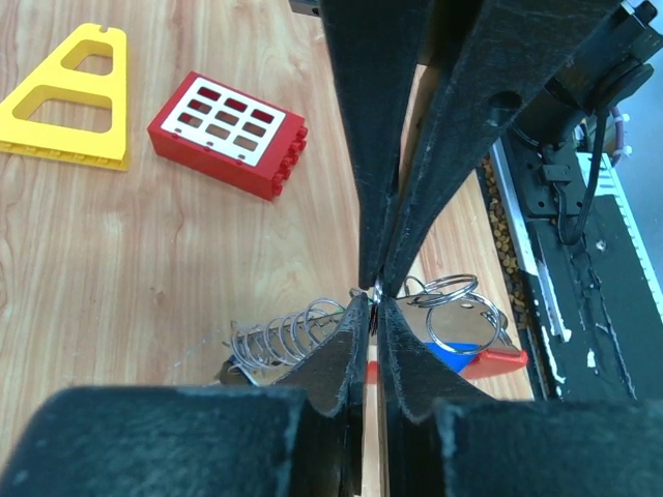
The distance of the surface at (96,166) from the surface at (425,393) is about 344 millimetres.
Measured from the camera, the surface at (476,261) is 360 millimetres away.
The distance from the camera to the surface at (550,261) is 370 millimetres.
